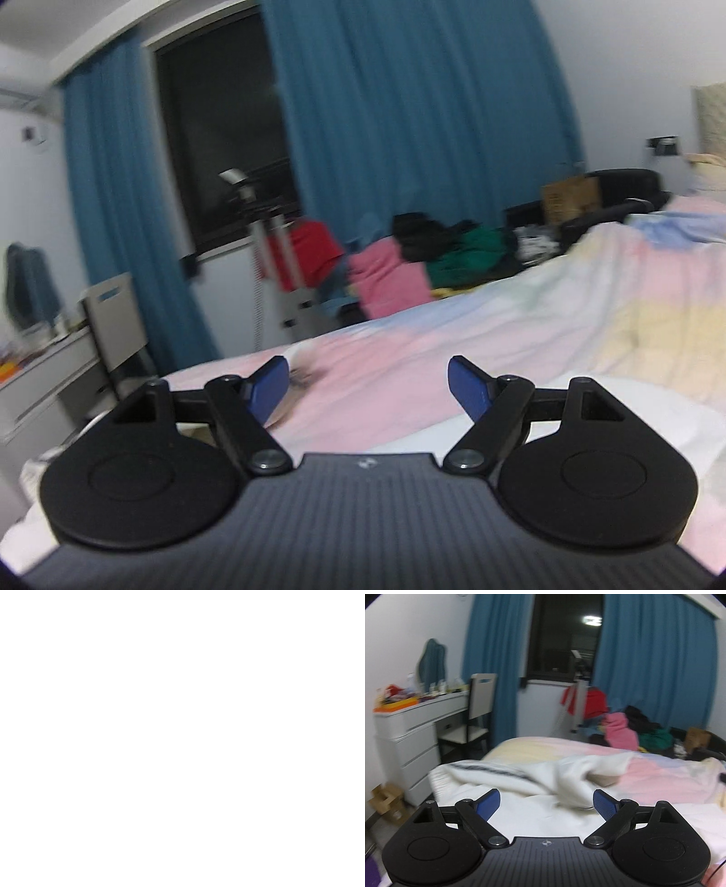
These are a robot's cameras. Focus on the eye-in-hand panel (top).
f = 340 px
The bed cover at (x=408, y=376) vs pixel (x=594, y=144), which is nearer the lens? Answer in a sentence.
That's the bed cover at (x=408, y=376).

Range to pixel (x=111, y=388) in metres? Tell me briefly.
1.10 metres from the camera.

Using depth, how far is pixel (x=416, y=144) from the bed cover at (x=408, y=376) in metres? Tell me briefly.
Around 1.43 metres, point to point.

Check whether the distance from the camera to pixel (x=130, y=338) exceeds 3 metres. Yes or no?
No

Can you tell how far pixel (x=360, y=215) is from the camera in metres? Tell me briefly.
Roughly 1.69 metres.

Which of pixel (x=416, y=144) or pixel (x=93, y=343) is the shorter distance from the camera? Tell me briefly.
Closer: pixel (x=93, y=343)

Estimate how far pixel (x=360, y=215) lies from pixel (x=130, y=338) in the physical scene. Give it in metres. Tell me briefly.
1.31 metres or so.

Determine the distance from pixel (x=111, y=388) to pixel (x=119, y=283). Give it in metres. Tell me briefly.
Roughly 0.49 metres in a straight line.

